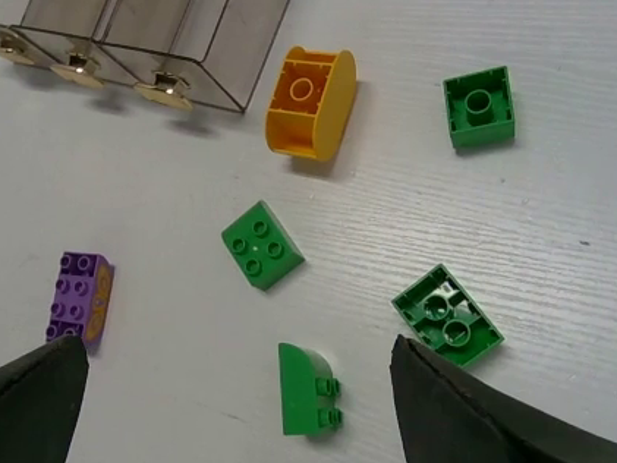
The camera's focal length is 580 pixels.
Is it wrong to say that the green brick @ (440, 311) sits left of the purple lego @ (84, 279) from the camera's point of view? yes
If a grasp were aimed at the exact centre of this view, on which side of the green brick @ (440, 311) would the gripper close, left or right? left
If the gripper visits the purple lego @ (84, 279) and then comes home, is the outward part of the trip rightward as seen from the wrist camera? no
